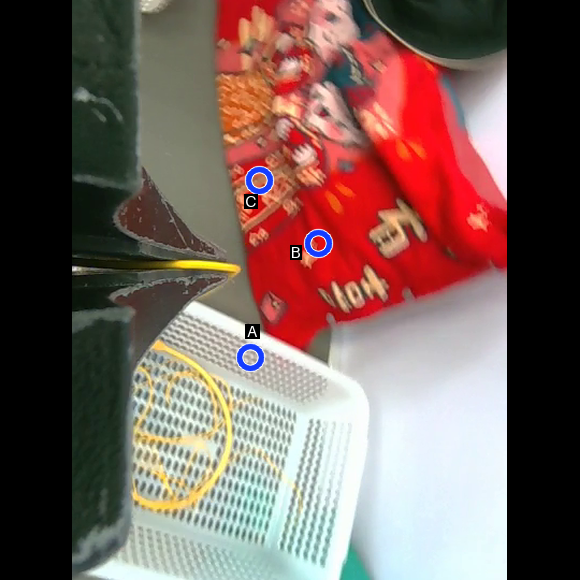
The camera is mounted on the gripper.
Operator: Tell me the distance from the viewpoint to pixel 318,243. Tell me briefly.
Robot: It's roughly 54.6 cm from the lens.
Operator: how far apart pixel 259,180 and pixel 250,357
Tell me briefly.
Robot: It's about 25.7 cm.
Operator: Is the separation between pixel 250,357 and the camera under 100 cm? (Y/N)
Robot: Y.
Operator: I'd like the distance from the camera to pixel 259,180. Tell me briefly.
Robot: About 61.3 cm.
